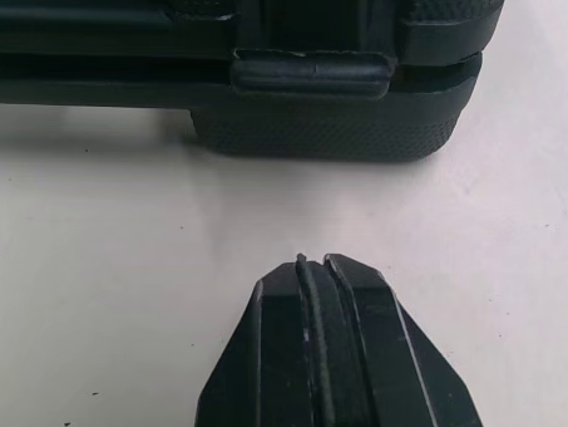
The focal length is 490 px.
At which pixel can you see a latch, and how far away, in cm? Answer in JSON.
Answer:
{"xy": [311, 69], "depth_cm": 8.5}

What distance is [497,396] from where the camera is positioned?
9.5 cm

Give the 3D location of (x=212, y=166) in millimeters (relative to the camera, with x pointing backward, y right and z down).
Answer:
(-127, -19, -12)

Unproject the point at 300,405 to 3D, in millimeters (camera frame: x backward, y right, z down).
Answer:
(-58, 2, 23)

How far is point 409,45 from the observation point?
0.087m

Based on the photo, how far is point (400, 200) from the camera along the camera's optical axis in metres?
0.122

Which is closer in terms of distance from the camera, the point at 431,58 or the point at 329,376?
the point at 329,376

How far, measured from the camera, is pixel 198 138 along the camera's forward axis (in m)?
0.121

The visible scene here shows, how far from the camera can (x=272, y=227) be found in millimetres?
118

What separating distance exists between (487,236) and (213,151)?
2.80 inches

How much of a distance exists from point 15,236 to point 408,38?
0.100 m

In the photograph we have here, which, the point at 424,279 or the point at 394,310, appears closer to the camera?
the point at 394,310

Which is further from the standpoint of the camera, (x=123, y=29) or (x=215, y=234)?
(x=215, y=234)

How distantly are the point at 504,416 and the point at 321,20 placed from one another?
8.1cm

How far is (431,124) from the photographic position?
11.2cm

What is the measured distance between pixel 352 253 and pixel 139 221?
0.052m

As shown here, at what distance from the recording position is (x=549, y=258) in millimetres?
112

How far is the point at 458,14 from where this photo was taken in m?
0.083
